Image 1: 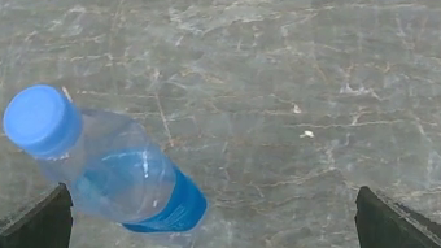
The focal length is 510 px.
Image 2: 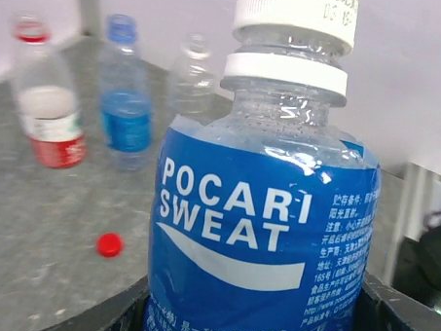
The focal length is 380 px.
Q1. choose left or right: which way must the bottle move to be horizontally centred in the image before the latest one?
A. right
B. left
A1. A

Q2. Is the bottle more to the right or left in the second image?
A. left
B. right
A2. A

